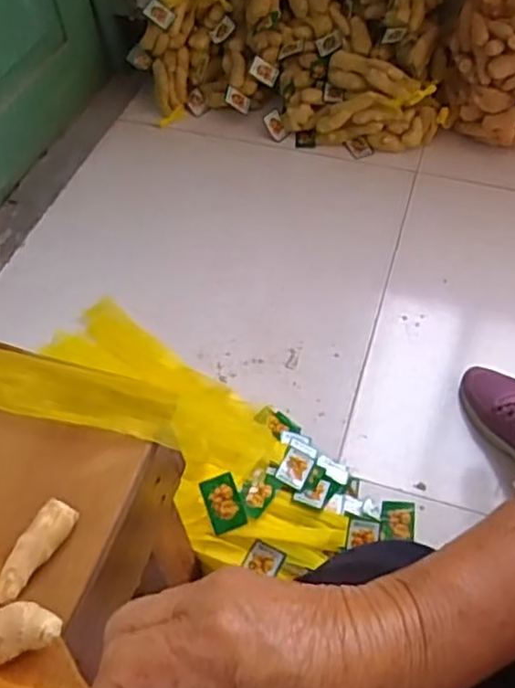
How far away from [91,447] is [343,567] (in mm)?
213

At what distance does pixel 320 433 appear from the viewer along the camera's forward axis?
0.982 m

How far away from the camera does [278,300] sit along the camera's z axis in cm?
115.1

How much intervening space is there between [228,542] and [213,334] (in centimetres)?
37.4

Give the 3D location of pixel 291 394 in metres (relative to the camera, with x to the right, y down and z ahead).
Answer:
(0.052, 0.073, 1.024)

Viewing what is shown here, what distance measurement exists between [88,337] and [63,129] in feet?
2.193

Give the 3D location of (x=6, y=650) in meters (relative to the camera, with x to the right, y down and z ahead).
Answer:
(-0.140, 0.170, 0.410)

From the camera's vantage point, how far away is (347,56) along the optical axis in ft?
4.497

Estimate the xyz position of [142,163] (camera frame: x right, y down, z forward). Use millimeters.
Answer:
(-244, -388, 1423)

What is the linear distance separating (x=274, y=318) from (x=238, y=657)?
880 millimetres

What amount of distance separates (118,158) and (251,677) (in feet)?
4.305

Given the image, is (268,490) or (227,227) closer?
(268,490)

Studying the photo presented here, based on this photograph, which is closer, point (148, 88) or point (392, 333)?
point (392, 333)

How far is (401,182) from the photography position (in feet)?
4.370

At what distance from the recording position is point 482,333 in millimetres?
1084

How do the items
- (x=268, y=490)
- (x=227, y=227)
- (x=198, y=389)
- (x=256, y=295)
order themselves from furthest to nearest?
1. (x=227, y=227)
2. (x=256, y=295)
3. (x=198, y=389)
4. (x=268, y=490)

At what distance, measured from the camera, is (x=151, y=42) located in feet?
5.106

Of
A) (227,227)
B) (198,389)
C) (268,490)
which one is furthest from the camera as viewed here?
(227,227)

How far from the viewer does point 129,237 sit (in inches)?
52.01

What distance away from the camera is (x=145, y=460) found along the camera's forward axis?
49.1 centimetres

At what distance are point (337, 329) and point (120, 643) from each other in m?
0.860

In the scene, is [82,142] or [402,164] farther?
[82,142]

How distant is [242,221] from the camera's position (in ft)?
4.271
